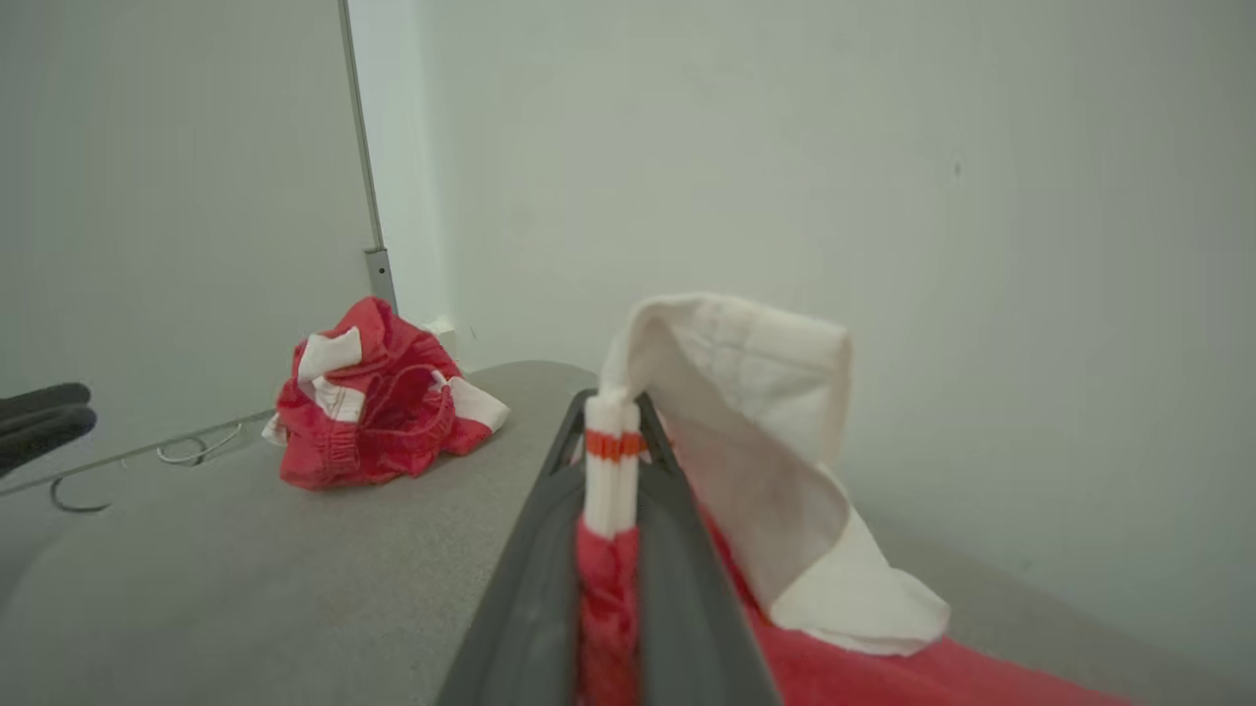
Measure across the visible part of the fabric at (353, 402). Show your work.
Real size ≈ 12.5 cm
Edges: (297, 346), (422, 471)
Size in pixels = sqrt((422 - 297)^2 + (471 - 346)^2) = 177 px
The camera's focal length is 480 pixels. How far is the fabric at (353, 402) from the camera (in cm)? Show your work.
Distance = focal length * real size / size in pixels = 480 * 12.5 / 177 = 33.9 cm
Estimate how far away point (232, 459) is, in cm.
40.5
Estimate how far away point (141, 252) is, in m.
0.740
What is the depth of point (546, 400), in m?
0.492
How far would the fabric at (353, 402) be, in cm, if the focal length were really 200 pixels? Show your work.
Distance = focal length * real size / size in pixels = 200 * 12.5 / 177 = 14.1 cm
